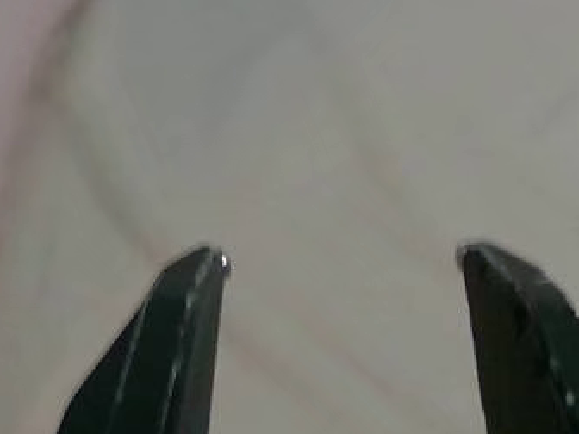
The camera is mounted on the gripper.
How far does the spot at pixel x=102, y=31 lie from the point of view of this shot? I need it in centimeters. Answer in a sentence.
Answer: Looking through the camera, the spot at pixel x=102, y=31 is about 63cm away.
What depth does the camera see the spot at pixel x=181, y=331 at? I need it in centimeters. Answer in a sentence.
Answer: The camera sees the spot at pixel x=181, y=331 at a depth of 8cm.
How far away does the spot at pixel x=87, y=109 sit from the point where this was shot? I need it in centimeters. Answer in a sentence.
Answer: The depth of the spot at pixel x=87, y=109 is 56cm.
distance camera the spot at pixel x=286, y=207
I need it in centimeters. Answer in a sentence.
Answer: From where the picture was taken, the spot at pixel x=286, y=207 is about 50cm away.
